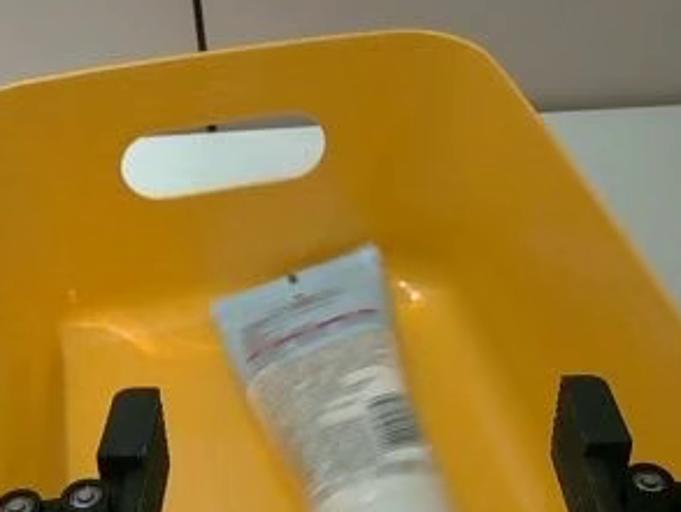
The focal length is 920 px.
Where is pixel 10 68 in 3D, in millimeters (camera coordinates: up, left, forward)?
(92, 164, 454)

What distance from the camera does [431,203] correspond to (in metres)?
0.368

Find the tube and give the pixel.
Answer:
(328, 406)

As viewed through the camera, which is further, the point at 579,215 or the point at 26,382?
the point at 26,382

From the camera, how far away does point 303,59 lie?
31.7cm

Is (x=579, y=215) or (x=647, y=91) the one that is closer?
(x=579, y=215)

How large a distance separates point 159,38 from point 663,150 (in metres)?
0.254

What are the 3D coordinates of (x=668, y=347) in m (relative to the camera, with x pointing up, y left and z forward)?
(-0.024, -0.085, 0.237)

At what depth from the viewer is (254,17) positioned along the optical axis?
1.448 ft

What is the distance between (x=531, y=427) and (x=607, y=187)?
0.158 meters

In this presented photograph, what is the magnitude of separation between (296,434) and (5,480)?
0.309ft

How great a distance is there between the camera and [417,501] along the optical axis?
0.901 feet

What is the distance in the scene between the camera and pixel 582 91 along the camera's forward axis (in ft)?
1.567

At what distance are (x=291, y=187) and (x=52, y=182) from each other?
9.8 cm

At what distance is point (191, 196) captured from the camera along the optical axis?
35.8cm

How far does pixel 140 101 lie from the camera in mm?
307

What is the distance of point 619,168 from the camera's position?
0.449m

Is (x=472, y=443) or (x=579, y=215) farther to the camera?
(x=472, y=443)
